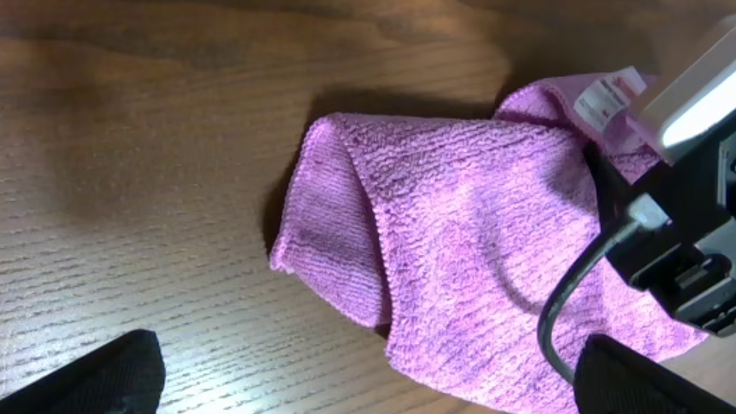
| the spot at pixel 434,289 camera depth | 18.9 cm. |
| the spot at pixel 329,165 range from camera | 18.1 cm. |
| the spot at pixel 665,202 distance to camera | 13.1 cm. |
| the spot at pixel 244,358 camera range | 18.8 cm. |
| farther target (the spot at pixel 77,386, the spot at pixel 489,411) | The spot at pixel 489,411. |
